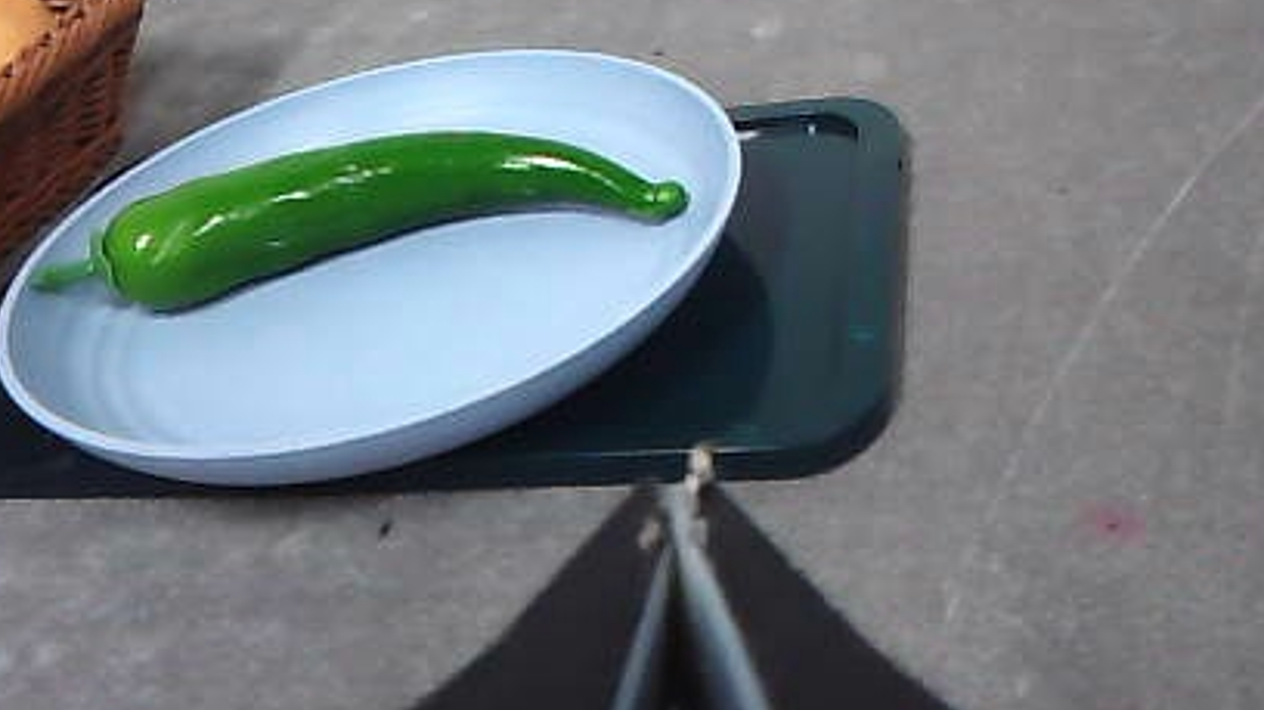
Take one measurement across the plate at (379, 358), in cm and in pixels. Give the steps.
True size: about 19.0 cm
Opposite edges: (3, 382), (739, 161)
Size in pixels = sqrt((739 - 3)^2 + (382 - 161)^2) = 768 px
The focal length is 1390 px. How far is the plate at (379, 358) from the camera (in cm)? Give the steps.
Depth = focal length * true size / size in pixels = 1390 * 19.0 / 768 = 34.4 cm
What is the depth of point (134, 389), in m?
0.37
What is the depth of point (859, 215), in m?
0.38
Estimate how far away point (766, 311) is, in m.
0.36
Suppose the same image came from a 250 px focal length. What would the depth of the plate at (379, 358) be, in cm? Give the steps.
Depth = focal length * true size / size in pixels = 250 * 19.0 / 768 = 6.2 cm
